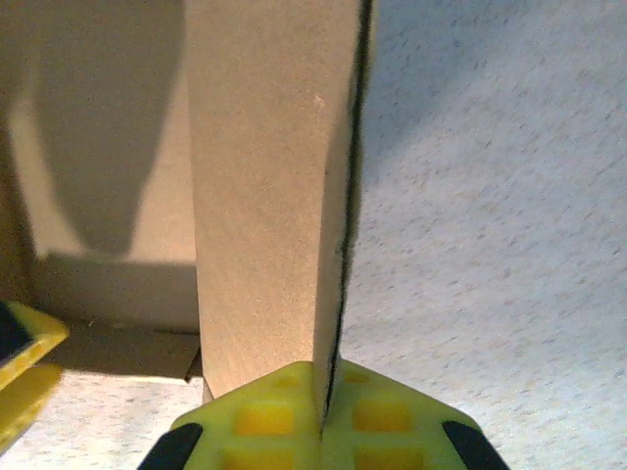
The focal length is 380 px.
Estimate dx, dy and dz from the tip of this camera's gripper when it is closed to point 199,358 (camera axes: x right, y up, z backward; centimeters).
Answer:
(-9.3, -6.1, -21.0)

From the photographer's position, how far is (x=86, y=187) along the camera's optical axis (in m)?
0.310

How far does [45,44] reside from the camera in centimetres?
28.7

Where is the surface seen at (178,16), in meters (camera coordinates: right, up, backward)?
(-0.098, 0.160, -0.273)

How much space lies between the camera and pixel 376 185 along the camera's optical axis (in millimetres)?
319

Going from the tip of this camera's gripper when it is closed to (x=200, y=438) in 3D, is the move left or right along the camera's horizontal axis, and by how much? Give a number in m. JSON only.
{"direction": "left", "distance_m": 0.020}

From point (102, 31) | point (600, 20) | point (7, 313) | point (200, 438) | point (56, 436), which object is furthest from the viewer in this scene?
point (56, 436)

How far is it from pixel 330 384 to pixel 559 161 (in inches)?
12.40

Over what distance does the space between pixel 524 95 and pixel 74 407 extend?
475 mm

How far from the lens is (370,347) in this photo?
0.322m

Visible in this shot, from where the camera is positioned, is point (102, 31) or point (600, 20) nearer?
point (102, 31)

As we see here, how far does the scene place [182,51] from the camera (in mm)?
277

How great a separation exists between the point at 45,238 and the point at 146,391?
159mm

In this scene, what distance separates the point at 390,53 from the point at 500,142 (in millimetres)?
116

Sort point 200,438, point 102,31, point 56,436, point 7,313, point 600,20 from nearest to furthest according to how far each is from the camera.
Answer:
point 200,438
point 7,313
point 102,31
point 600,20
point 56,436

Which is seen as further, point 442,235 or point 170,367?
point 442,235

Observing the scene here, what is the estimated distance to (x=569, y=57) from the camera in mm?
303

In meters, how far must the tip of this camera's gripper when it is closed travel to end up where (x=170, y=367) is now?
0.236

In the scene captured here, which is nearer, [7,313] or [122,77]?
[7,313]

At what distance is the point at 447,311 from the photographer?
0.315 meters

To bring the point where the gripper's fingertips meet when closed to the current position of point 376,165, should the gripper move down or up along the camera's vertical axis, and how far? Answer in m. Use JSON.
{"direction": "up", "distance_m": 0.095}

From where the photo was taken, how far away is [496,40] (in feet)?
1.011

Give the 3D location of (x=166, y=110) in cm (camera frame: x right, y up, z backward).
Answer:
(-11.2, 9.7, -28.7)

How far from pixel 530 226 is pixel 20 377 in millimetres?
401

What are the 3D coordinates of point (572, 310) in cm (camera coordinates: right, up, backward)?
(20.8, -5.8, -30.7)

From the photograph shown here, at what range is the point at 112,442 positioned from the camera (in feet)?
1.127

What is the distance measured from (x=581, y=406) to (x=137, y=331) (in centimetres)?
37.4
